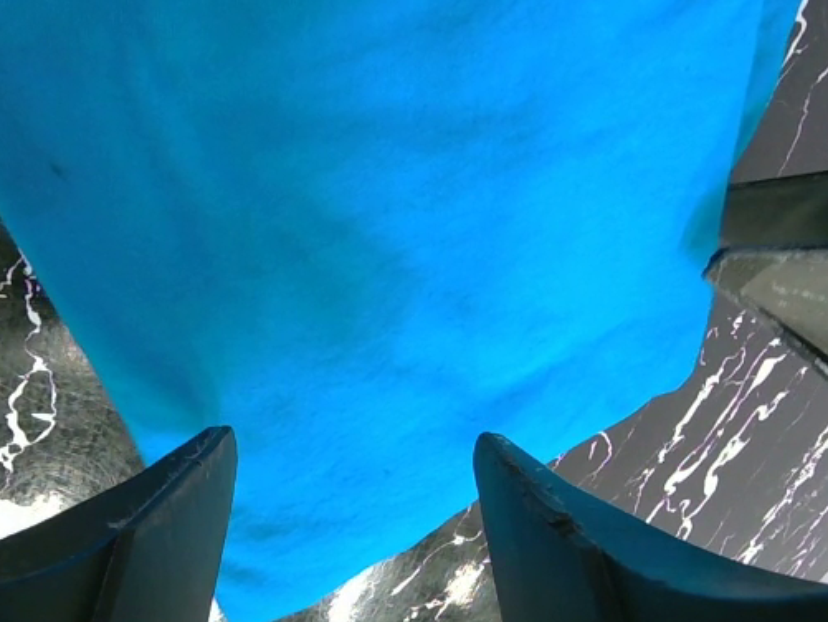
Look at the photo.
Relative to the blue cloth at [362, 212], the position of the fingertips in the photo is lower.
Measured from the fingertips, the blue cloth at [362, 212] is 5.4 cm away.
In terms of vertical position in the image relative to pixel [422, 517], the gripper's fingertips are further up.
